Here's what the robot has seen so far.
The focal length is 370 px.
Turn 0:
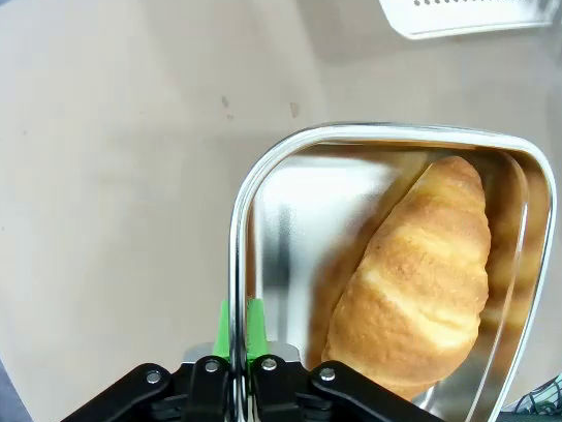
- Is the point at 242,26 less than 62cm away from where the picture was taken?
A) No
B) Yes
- B
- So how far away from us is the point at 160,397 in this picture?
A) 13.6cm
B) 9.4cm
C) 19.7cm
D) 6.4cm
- B
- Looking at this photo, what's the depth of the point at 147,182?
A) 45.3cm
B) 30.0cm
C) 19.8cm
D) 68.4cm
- B
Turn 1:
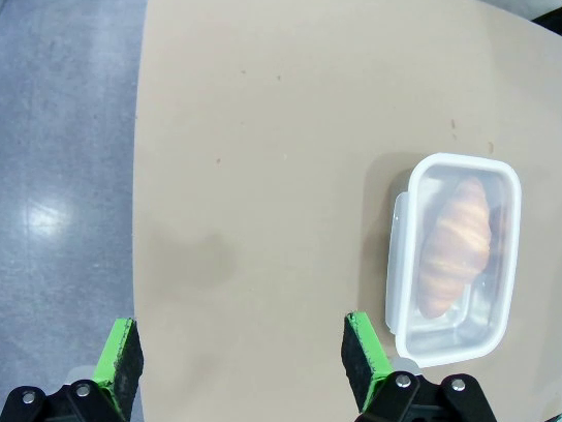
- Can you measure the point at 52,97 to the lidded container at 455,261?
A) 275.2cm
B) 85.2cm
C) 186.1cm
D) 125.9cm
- D
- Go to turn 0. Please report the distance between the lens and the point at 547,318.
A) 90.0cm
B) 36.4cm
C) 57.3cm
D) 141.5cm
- B
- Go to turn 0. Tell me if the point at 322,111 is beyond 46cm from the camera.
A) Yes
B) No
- B
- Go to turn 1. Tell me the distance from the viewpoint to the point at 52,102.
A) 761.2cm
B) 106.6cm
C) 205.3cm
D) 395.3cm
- B
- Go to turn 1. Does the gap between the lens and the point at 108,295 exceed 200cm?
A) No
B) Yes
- A
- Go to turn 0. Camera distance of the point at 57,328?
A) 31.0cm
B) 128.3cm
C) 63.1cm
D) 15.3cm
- A
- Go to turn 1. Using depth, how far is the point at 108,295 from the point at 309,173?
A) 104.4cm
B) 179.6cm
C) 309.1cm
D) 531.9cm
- A
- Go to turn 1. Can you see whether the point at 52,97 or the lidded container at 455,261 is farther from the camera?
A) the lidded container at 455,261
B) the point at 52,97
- B
